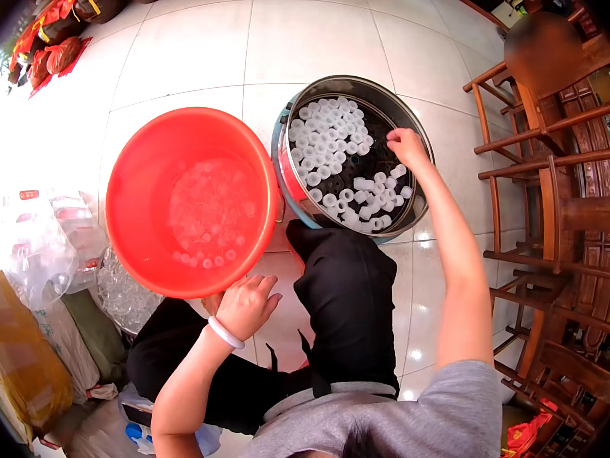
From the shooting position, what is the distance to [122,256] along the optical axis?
352 millimetres

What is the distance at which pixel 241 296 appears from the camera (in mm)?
301

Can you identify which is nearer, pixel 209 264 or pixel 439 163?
pixel 209 264

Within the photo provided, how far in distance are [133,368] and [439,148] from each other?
110.4 cm

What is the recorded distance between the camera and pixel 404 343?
78.8 centimetres

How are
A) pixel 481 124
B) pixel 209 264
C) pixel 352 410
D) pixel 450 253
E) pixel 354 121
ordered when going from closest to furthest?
pixel 352 410, pixel 450 253, pixel 354 121, pixel 209 264, pixel 481 124

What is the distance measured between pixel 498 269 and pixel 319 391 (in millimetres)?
1108

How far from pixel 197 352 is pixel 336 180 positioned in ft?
1.245

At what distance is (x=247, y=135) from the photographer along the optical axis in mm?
389

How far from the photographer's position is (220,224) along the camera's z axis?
592 millimetres

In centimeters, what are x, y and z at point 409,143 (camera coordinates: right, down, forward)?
(18.6, -15.2, 36.9)

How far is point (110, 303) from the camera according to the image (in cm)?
50.7

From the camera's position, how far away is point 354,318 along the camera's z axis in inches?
11.55

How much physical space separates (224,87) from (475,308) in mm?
907

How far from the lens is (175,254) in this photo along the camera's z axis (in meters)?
0.522

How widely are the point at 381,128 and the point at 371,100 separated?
0.070 meters

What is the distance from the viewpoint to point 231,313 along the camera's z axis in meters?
0.290

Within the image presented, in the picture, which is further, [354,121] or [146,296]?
[146,296]

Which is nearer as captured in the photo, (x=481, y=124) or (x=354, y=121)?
(x=354, y=121)

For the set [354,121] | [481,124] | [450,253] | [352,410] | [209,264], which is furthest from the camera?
[481,124]

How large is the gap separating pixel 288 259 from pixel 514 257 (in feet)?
3.071

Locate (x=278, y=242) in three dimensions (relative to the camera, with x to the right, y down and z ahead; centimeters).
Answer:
(-8.4, 4.2, 73.6)

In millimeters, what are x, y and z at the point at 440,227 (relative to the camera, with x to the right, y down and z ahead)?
(212, -3, 322)
